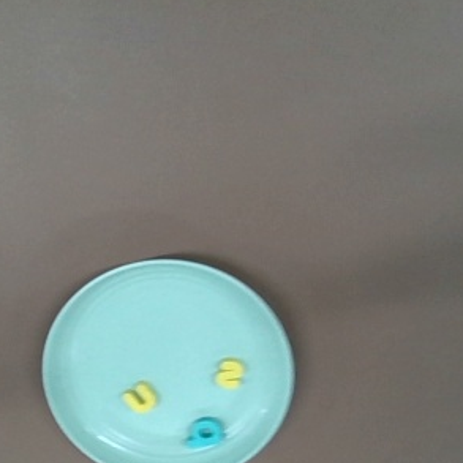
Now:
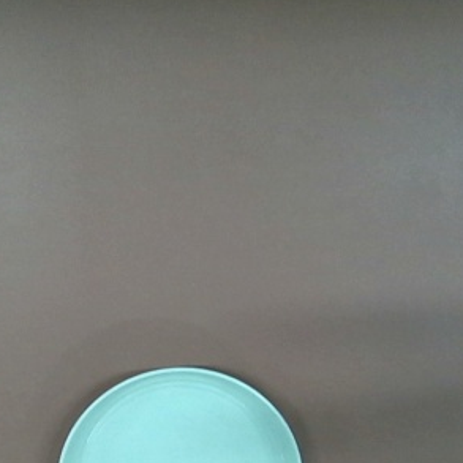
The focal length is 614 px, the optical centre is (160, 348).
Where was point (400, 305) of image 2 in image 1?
[382, 156]
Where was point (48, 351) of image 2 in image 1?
[14, 262]
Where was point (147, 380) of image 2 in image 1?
[115, 278]
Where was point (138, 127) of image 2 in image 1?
out of view
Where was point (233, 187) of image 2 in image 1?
[171, 50]
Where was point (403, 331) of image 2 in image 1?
[389, 184]
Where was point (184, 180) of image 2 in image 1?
[116, 53]
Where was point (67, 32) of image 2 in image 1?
out of view
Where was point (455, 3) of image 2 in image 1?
out of view
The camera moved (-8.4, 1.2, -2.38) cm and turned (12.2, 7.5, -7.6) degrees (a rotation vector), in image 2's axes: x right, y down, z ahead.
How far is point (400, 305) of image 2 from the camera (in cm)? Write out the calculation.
Same point in image 1: (382, 156)
Lens distortion: small
Corrected for the turn = (382, 156) rotated by (-12.2, -7.5, 7.6) degrees = (302, 320)
Parallax in x = 302 - 400 = -98 px
Pixels from centre = 302 - 160 = 142 px
Depth = (focal length · move right - pixels from centre · move ahead) / parallax = (614 · (-8.4) - 142 · (-2.38)) / (-98) = (-5157.6 - (-337.96)) / (-98) = -4819.64 / (-98) = 49.2 cm
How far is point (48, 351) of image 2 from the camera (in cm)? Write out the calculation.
Same point in image 1: (14, 262)
Lens distortion: small
Corrected for the turn = (14, 262) rotated by (-12.2, -7.5, 7.6) degrees = (-68, 368)
Parallax in x = -68 - 48 = -116 px
Pixels from centre = -68 - 160 = -228 px
Depth = (focal length · move right - pixels from centre · move ahead) / parallax = (614 · (-8.4) - (-228) · (-2.38)) / (-116) = (-5157.6 - 542.64) / (-116) = -5700.24 / (-116) = 49.1 cm
